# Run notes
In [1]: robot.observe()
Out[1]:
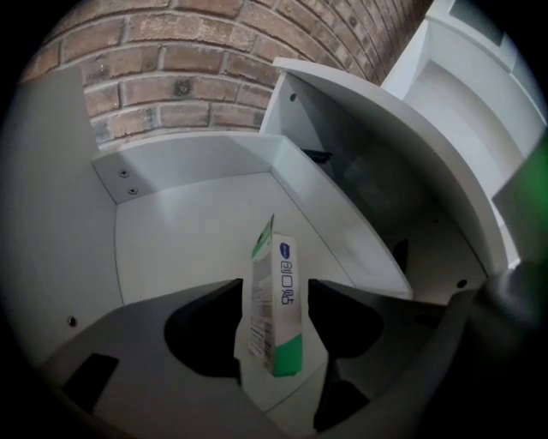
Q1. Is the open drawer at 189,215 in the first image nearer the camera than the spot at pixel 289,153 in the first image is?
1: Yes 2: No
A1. 1

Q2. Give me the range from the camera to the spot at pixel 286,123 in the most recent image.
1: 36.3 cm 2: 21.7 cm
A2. 2

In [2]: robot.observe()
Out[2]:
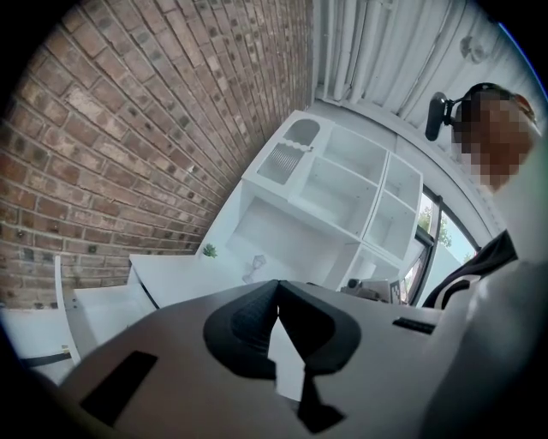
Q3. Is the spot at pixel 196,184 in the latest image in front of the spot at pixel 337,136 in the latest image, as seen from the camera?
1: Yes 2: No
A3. 1

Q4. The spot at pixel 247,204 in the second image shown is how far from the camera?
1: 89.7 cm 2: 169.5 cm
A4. 1

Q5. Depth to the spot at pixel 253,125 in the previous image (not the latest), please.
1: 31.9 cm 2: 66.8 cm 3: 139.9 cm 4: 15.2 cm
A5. 1

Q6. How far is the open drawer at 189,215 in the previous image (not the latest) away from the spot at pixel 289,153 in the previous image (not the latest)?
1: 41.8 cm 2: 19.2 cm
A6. 2

